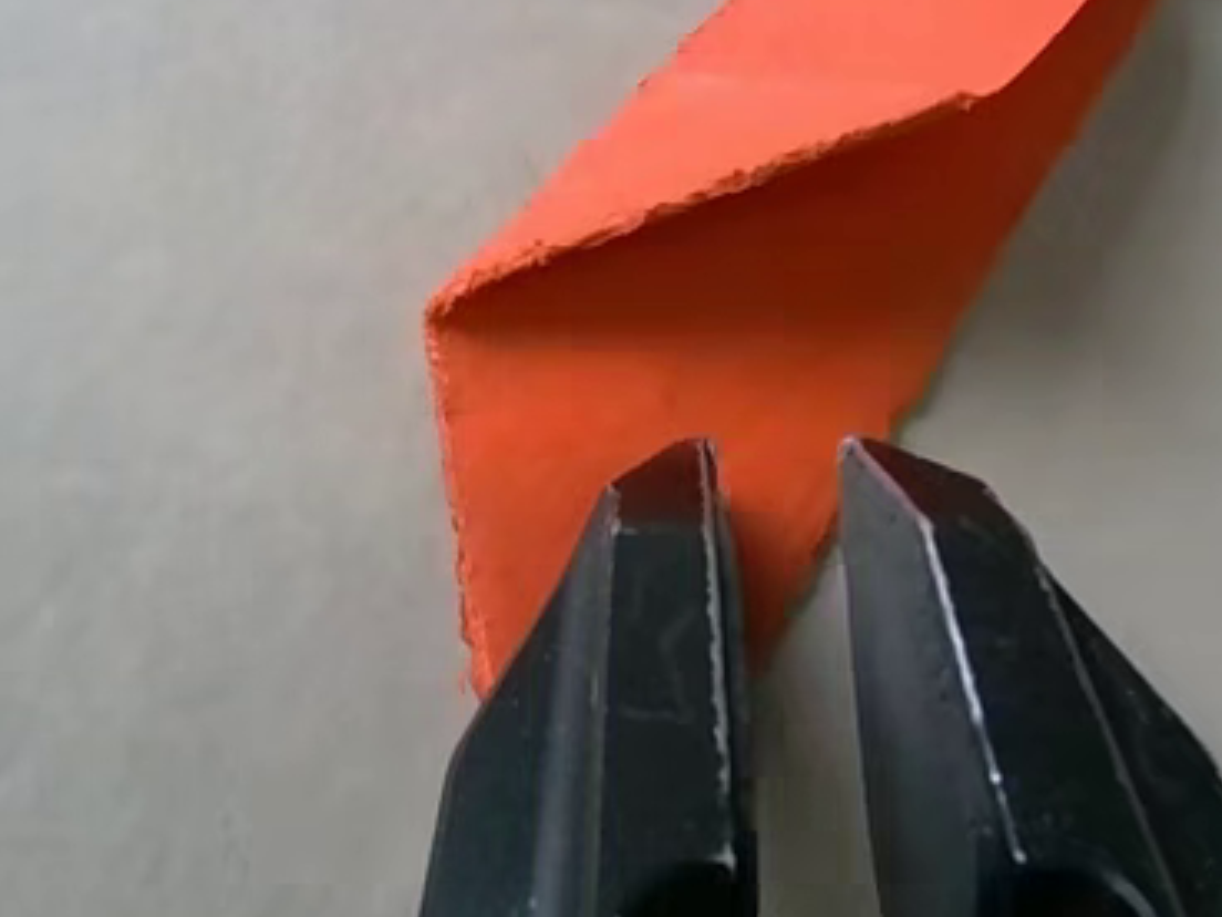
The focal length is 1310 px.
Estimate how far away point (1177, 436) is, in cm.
11.7
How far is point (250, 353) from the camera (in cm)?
11.2
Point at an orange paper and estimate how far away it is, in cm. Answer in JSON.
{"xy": [748, 270], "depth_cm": 11.7}
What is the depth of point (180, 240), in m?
0.117
